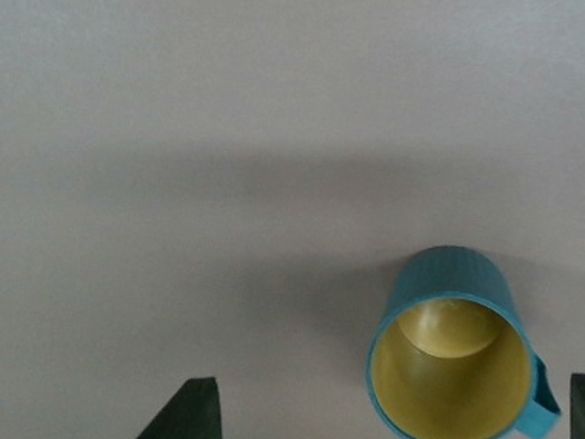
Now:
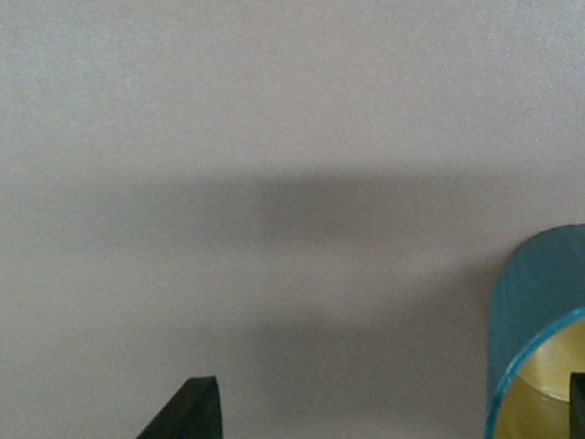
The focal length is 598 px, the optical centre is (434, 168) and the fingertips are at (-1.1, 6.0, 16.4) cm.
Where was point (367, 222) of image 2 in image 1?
[314, 201]
